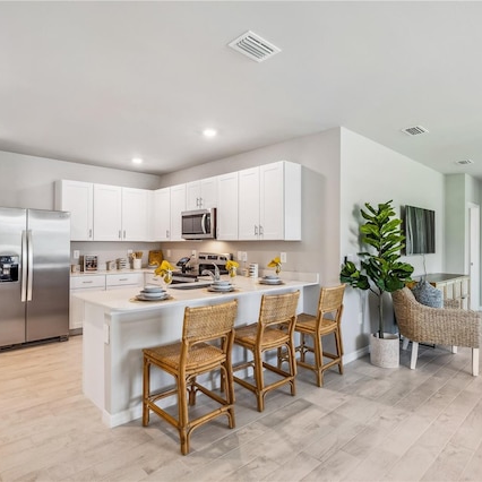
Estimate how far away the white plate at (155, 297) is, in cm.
272.9
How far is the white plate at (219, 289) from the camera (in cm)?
322.3
